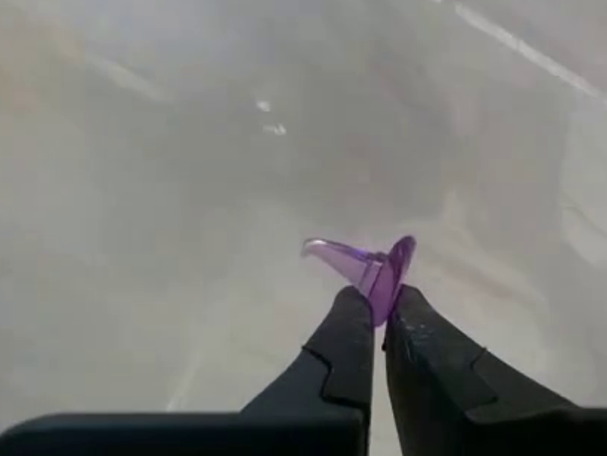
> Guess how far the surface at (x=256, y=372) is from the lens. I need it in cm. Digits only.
15.2
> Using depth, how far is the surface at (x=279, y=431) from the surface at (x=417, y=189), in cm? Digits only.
9.9
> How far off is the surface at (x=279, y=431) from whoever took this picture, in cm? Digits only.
3.5
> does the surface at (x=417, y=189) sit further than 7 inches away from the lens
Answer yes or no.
no
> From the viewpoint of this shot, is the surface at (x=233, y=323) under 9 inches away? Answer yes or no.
yes
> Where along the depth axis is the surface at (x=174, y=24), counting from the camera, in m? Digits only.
0.116
